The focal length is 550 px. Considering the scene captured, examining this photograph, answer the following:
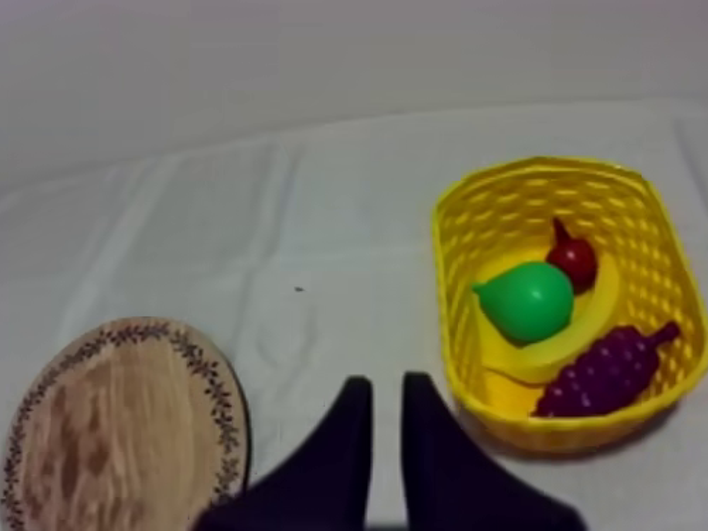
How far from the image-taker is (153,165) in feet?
2.34

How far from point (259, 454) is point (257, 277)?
184 millimetres

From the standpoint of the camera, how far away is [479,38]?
564 mm

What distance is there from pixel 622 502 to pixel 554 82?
465 millimetres

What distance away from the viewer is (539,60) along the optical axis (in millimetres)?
572

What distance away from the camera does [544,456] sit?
0.37 metres

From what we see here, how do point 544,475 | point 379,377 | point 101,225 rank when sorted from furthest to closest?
1. point 101,225
2. point 379,377
3. point 544,475

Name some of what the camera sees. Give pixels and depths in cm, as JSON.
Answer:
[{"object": "green pear", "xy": [526, 300], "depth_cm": 40.3}, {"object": "small red fruit", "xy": [571, 259], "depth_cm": 42.2}, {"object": "banana", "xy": [550, 360], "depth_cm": 39.6}, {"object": "yellow basket", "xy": [683, 290], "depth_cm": 33.6}]

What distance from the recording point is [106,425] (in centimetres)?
48.2

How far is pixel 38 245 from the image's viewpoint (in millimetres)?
683

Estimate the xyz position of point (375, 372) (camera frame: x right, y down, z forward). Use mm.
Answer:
(17, 89, 454)

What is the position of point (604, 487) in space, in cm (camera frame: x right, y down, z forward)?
(17.9, 16.4, 34.7)

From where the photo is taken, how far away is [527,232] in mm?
465

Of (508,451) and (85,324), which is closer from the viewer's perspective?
(508,451)

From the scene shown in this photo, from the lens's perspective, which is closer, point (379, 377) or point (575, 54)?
point (379, 377)

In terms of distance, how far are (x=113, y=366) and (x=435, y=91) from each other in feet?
1.55

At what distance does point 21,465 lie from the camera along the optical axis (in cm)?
47.3

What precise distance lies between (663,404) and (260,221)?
0.44 m
